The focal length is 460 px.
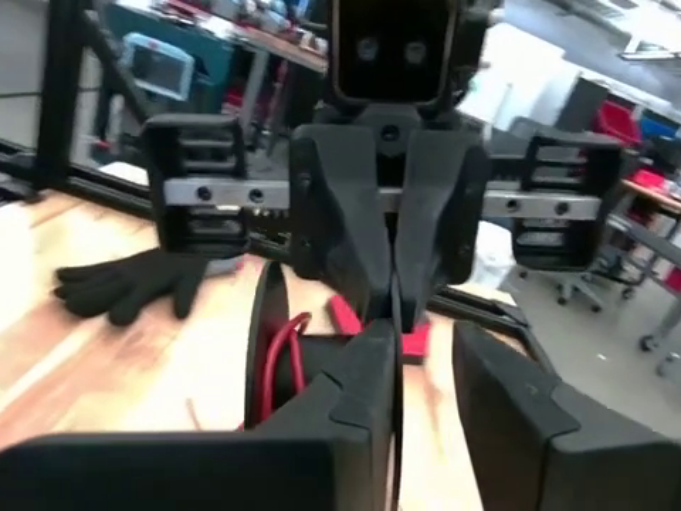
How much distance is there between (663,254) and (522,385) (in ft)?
12.299

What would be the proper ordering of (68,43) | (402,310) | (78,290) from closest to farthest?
1. (402,310)
2. (78,290)
3. (68,43)

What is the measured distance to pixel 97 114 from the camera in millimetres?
2463

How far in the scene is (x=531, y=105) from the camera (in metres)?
4.424

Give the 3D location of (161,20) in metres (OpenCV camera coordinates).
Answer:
(-0.820, -1.083, 2.191)

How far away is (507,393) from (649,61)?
5.811m

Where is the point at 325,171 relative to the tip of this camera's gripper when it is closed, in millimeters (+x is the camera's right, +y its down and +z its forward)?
(-25, -47, 46)

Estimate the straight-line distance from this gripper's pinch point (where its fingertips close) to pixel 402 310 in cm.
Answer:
0.9

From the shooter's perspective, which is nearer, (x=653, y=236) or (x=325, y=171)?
(x=325, y=171)

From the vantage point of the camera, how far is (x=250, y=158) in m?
0.192

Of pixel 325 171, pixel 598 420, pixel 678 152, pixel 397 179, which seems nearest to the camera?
pixel 598 420

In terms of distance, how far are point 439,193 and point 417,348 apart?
42.7cm

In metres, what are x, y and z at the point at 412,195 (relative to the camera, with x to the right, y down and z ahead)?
(0.024, -0.019, 0.147)

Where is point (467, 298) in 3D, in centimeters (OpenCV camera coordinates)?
(21.2, 7.2, 74.7)

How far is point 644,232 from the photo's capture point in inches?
124.99

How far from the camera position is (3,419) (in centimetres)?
33.4

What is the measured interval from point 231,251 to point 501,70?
487.8cm

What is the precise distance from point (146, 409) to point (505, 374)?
36.7cm

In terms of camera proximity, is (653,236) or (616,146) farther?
(653,236)

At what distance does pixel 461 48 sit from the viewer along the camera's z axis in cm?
17.2

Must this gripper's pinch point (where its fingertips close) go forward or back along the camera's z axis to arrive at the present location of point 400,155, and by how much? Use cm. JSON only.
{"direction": "forward", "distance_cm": 6.4}

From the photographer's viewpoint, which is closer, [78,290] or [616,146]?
[616,146]

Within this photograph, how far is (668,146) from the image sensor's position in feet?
12.273

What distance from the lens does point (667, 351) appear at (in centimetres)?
287.4

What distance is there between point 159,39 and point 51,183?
187.3cm

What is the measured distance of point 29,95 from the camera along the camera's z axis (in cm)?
331.3

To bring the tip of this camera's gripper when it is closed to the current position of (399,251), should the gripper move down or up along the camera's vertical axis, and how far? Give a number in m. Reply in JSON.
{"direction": "up", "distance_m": 0.020}
